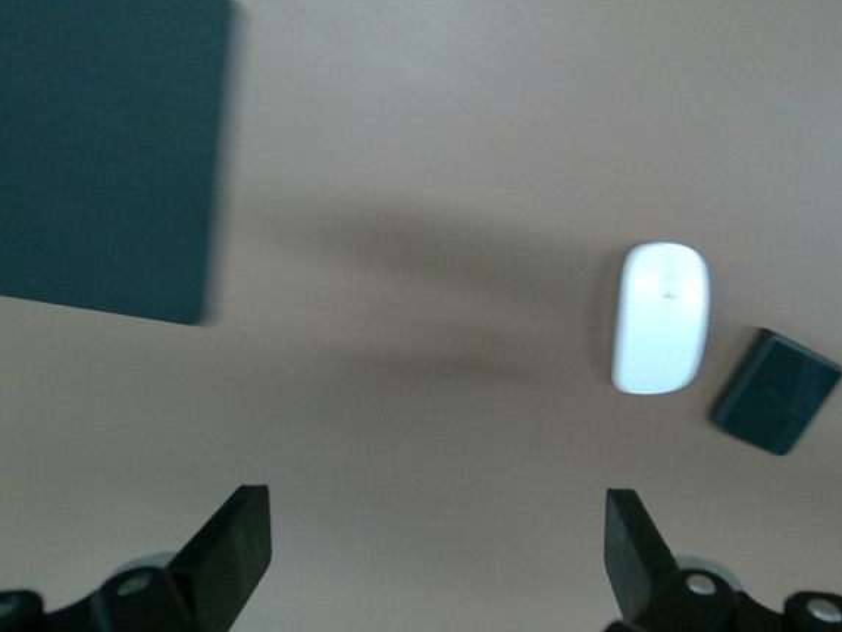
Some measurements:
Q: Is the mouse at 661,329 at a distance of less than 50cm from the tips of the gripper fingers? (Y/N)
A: Y
